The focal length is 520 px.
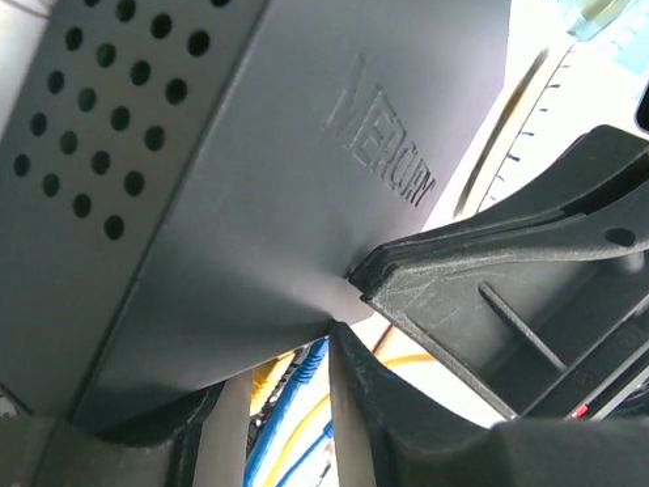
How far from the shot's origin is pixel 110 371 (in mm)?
55

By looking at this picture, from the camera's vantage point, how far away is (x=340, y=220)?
0.103m

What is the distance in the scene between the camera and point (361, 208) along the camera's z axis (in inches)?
4.39

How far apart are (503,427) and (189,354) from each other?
5.0cm

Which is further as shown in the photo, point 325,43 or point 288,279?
point 288,279

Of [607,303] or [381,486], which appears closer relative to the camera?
[381,486]

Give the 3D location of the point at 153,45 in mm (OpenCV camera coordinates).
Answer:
(-17, -20, 51)

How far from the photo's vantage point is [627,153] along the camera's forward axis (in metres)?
0.178

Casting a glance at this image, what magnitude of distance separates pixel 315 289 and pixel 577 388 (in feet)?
0.336

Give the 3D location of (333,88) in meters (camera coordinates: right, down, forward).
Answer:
(0.001, -0.021, 0.070)

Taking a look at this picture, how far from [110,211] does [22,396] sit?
0.078ft

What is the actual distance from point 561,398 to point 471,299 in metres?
0.051

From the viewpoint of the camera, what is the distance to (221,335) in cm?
7.9

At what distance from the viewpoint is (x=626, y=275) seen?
0.545 ft

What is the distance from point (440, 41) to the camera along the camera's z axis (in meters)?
0.103

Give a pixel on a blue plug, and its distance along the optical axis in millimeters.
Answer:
(301, 369), 186 millimeters

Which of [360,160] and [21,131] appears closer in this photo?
[21,131]

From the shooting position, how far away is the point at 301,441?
1.268 ft
